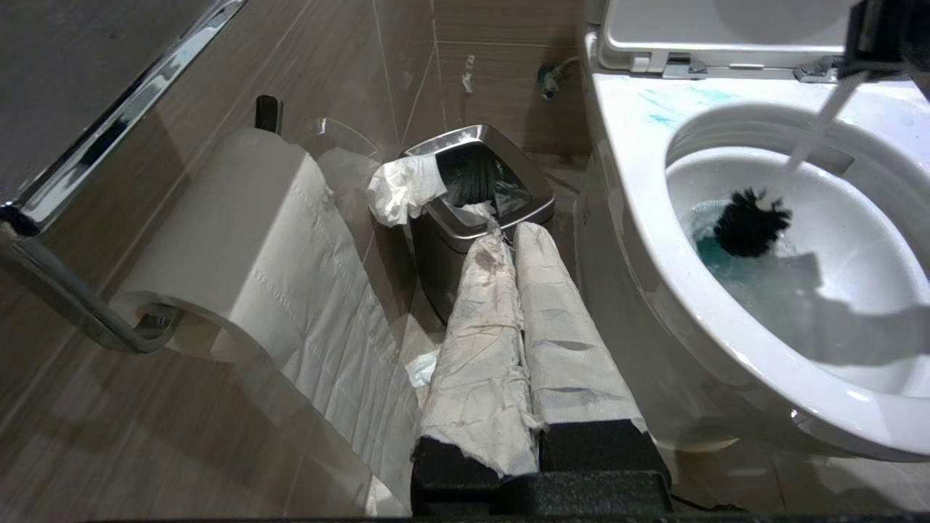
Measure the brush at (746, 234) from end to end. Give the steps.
True size ≈ 8.9 cm
Endpoints: (735, 256), (767, 198)
Apparent size = √((767 - 735)² + (256 - 198)²) = 66 px
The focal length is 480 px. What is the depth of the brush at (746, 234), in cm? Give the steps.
Distance = focal length × true size / apparent size = 480 × 8.9 / 66 = 64.7 cm
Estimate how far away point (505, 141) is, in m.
0.765
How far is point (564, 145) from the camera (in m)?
1.201
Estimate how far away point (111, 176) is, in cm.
25.0
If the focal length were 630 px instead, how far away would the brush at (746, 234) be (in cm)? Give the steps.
Distance = focal length × true size / apparent size = 630 × 8.9 / 66 = 85.0 cm
